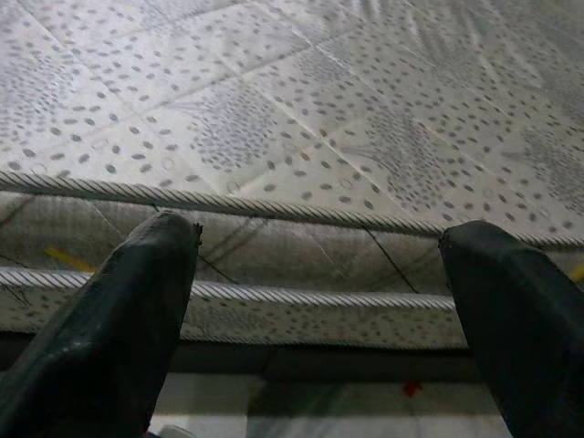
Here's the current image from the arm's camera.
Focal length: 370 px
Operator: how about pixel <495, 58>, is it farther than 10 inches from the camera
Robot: Yes
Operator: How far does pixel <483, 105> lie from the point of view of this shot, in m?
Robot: About 0.388 meters
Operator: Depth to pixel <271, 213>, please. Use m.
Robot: About 0.257 meters
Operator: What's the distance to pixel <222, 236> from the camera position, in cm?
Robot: About 25.4 centimeters
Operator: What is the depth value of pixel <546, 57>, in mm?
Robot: About 491 millimeters
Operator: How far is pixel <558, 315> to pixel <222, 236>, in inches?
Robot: About 8.4 inches
